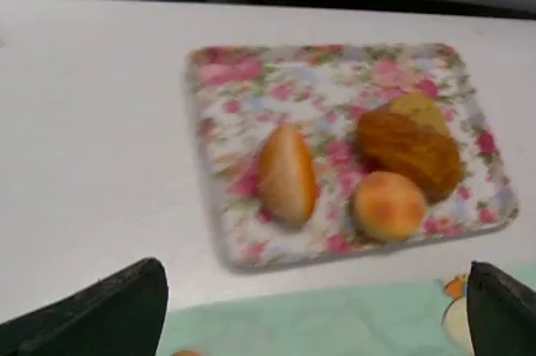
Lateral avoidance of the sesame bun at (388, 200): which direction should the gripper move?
left
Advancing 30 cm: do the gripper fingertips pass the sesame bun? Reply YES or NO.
YES
